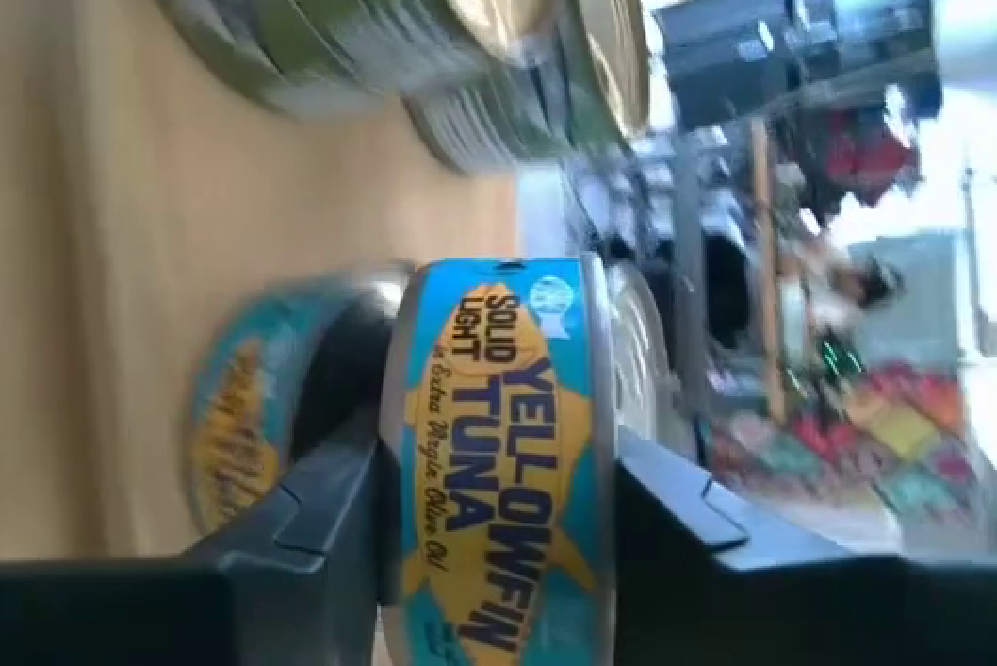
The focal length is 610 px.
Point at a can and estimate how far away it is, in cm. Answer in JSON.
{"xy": [500, 376], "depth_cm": 8.5}
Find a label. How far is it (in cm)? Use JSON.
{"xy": [249, 383], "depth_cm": 14.7}
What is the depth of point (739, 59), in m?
2.260
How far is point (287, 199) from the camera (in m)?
0.213
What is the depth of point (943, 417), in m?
2.231
